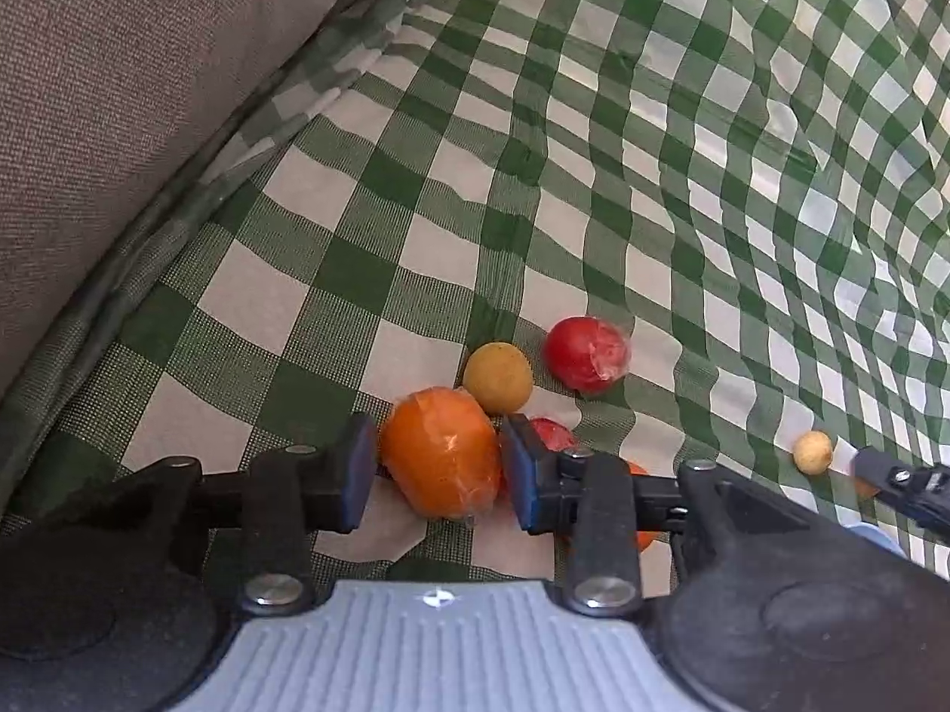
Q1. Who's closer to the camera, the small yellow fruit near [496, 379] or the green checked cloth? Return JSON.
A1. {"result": "small yellow fruit"}

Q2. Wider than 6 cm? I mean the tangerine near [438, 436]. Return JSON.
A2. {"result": false}

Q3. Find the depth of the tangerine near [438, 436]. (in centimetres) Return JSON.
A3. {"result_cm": 15.6}

